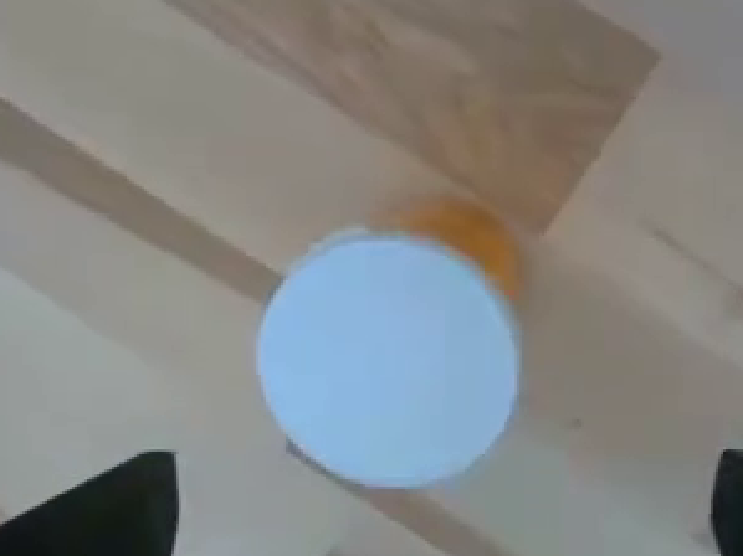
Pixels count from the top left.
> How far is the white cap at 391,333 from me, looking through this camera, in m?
0.136m
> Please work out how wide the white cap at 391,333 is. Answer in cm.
4.6cm
